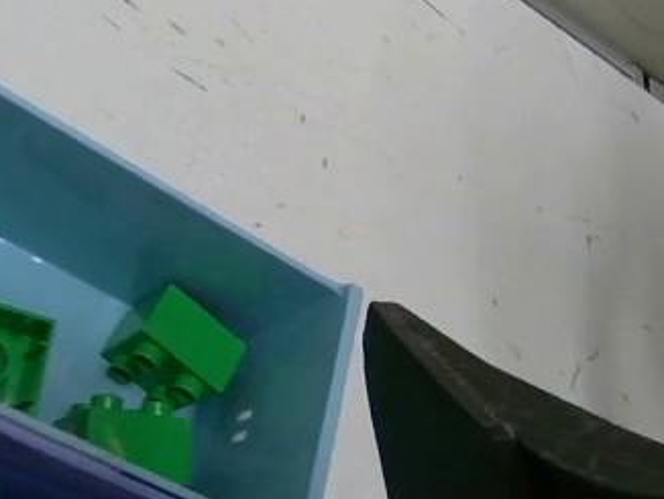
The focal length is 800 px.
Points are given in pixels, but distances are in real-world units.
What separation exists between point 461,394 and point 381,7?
34.8cm

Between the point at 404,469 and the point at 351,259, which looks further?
the point at 351,259

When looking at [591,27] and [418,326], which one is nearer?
[418,326]

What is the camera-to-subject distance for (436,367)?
0.112 metres

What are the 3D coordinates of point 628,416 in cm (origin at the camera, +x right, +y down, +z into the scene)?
(14.2, 8.1, 42.1)

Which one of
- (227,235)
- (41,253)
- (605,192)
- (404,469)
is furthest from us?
(605,192)

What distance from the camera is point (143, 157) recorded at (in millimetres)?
294

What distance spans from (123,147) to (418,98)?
0.173 m

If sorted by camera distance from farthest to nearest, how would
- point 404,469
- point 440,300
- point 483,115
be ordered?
point 483,115 > point 440,300 > point 404,469

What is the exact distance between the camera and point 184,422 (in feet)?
0.741

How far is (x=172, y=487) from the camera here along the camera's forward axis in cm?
18.0

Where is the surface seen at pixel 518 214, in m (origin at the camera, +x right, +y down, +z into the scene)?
(0.092, -0.018, 0.426)

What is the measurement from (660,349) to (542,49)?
184mm

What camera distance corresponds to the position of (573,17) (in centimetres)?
63.3

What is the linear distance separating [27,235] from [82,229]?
23 millimetres

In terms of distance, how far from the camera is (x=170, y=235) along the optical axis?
0.738ft

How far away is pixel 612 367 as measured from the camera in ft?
1.404

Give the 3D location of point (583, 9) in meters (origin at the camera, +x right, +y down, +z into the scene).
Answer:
(0.184, -0.179, 0.626)

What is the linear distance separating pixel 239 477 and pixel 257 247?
0.066 metres

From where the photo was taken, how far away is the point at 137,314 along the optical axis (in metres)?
0.248

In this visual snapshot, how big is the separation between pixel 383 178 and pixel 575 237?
131mm

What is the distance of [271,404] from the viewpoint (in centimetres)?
23.3

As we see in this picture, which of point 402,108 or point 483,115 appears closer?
point 402,108
